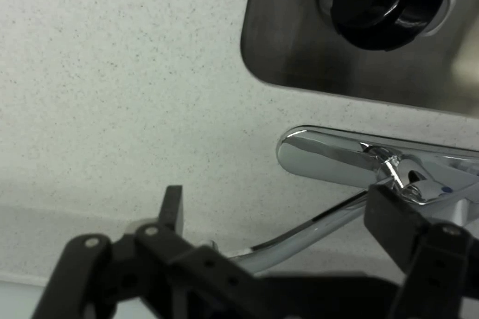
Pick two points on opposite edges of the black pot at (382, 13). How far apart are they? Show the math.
Actual size ~ 10.7 cm
Edges: (331, 17), (433, 17)
Size in pixels = 433 - 331 = 102 px
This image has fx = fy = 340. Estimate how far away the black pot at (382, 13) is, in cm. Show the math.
Depth = focal length * actual size / size in pixels = 340 * 10.7 / 102 = 35.7 cm
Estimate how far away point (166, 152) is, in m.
0.384
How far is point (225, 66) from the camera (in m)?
0.329
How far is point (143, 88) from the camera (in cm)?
34.6
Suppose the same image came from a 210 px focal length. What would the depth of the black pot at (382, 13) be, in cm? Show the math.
Depth = focal length * actual size / size in pixels = 210 * 10.7 / 102 = 22.0 cm
